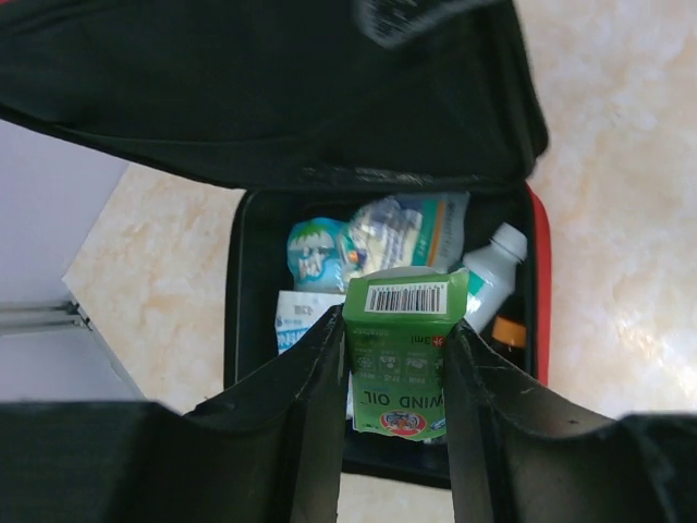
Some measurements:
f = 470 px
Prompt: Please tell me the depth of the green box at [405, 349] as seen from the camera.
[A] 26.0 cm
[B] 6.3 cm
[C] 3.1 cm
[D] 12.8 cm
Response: D

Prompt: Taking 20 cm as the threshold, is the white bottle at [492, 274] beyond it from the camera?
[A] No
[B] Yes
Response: B

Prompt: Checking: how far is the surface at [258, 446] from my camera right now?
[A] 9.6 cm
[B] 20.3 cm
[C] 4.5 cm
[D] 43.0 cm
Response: C

